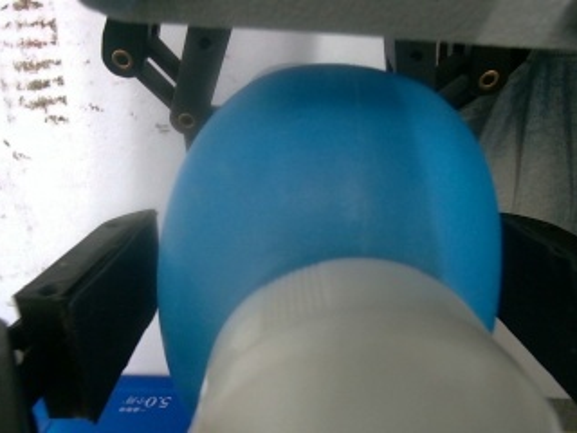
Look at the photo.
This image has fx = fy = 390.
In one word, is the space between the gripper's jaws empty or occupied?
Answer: Occupied
How far back from the lens is the bottle at 327,197? A rough figure will do.
Answer: 6 centimeters.
Can you tell me which is farther away, point 354,147 or point 98,64?
Answer: Point 98,64.
Distance between the bottle at 327,197 and point 354,147 please
A rough figure will do.
Answer: 1 centimeter.
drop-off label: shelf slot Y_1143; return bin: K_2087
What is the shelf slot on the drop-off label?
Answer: Y_1143
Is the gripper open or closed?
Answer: The gripper is partly open, with its jaws spread apart on either side of a blue object.
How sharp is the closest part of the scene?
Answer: The closest part, which is pale and whitish, looks soft and blurry.
